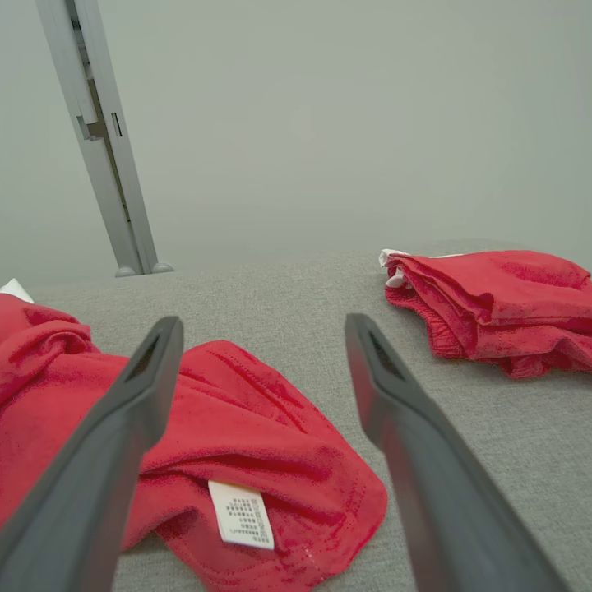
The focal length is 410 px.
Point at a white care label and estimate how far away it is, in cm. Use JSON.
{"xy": [235, 500], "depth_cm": 17.5}
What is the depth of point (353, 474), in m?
0.194
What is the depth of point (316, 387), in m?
0.266
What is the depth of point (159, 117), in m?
0.622
